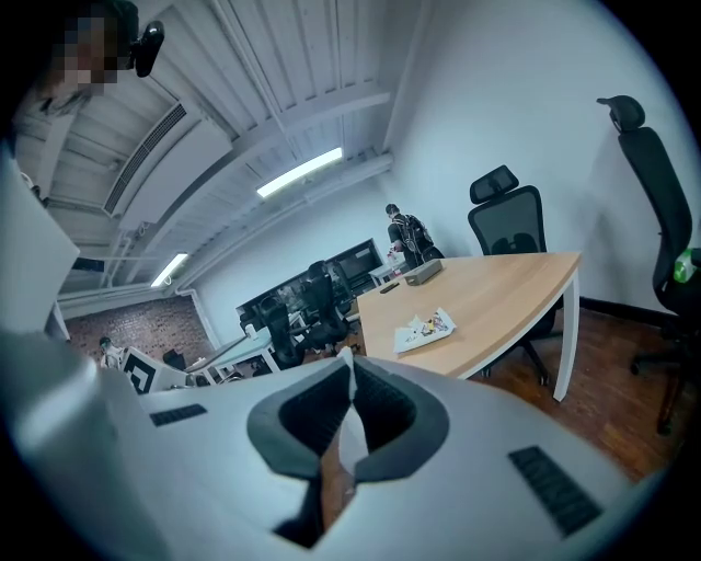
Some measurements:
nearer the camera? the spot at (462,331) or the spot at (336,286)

spot at (462,331)

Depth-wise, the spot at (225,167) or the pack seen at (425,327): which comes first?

pack seen at (425,327)

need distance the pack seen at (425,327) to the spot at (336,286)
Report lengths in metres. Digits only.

3.09

